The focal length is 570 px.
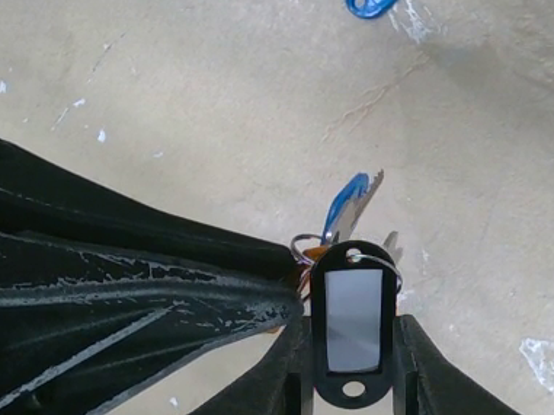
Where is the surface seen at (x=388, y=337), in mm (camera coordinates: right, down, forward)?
(29, 33, 144)

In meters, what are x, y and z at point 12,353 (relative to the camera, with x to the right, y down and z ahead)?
(-0.063, 0.035, 0.142)

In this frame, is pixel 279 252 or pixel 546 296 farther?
pixel 546 296

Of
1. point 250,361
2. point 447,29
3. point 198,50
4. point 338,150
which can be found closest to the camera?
point 447,29

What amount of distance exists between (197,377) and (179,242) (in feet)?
0.747

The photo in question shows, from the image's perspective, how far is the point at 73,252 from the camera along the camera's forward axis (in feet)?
0.423

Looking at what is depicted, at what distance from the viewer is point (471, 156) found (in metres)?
0.258

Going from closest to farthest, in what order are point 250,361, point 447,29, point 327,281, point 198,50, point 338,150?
point 327,281, point 447,29, point 338,150, point 198,50, point 250,361

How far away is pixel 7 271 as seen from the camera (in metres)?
0.120

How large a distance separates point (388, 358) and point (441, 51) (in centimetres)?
16.1

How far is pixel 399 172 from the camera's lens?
0.274 metres

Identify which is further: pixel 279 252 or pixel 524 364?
pixel 524 364

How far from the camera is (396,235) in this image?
0.913 feet

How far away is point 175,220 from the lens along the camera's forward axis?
0.490ft

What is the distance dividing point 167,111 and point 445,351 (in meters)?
0.194

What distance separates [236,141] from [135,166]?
2.58 inches

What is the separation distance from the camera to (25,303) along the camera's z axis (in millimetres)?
123

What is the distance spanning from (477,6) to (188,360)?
19.1 centimetres

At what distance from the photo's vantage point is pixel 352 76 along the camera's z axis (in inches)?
10.81

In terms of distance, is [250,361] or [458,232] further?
[250,361]

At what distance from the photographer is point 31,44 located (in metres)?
0.349

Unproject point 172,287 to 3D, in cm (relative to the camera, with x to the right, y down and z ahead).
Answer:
(-2.4, 1.9, 13.8)

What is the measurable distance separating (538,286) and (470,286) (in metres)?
0.032
